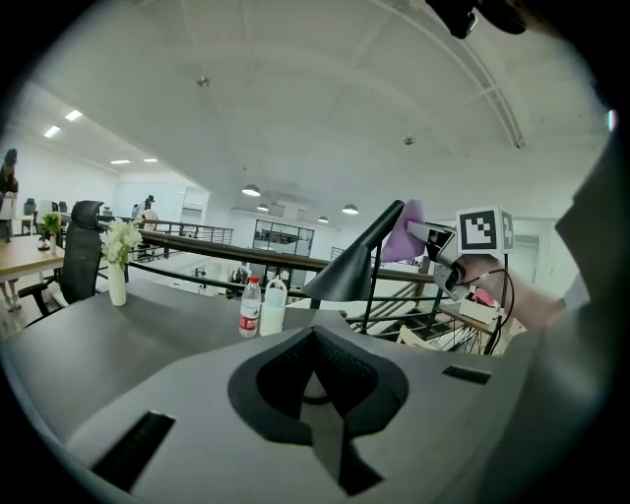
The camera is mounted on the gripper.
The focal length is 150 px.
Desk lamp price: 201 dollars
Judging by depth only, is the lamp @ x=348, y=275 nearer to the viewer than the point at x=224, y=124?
yes
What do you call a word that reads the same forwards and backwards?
A palindrome
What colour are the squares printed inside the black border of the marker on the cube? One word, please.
White
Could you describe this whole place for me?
This is a bright, open office-like space with a white ceiling, hanging lights and dark railings. In front is a grey table with a vase of pale flowers, two bottles and a black desk lamp. On the right, a hand-held device with a black-and-white marker cube is near something purple.
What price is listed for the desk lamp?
201 dollars
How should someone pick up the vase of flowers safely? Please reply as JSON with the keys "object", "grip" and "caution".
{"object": "white vase with pale flowers", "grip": "hold the vase gently around its body and keep it upright", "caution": "avoid squeezing the flowers or tipping the vase, as it may contain water"}
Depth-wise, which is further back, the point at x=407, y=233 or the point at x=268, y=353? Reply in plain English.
The point at x=407, y=233, it's more distant.
